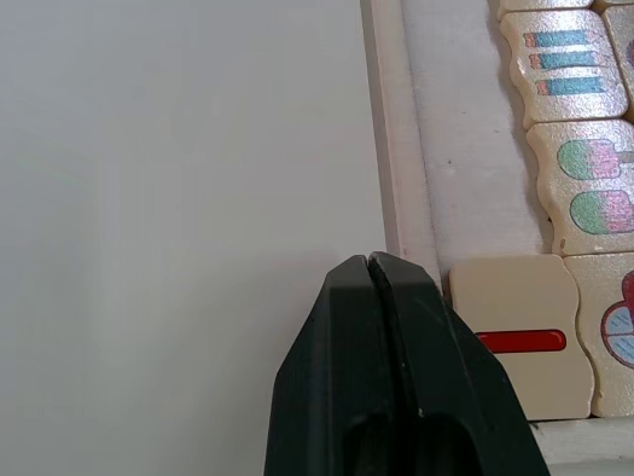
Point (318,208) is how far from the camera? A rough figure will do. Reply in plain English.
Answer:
Point (318,208) lies at roughly 12cm from the camera.
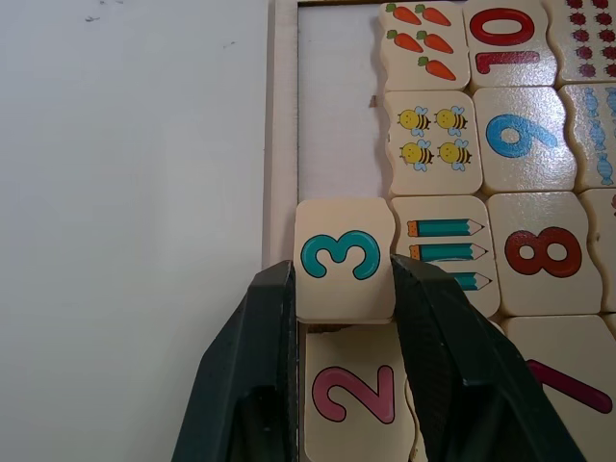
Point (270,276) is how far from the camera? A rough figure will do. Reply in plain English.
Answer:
Point (270,276) lies at roughly 9cm from the camera.
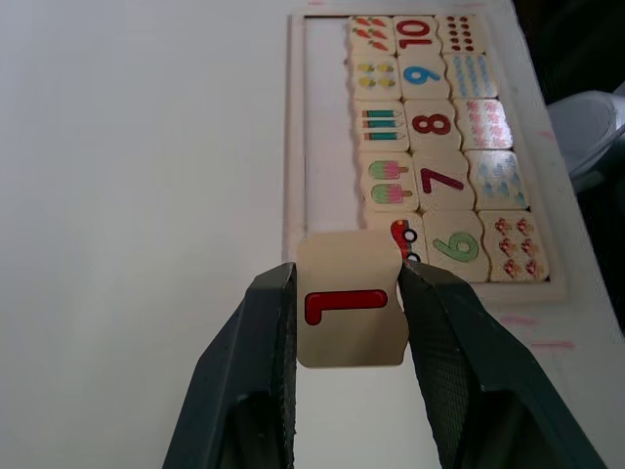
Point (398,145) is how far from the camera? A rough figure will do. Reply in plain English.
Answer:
Point (398,145) lies at roughly 21cm from the camera.
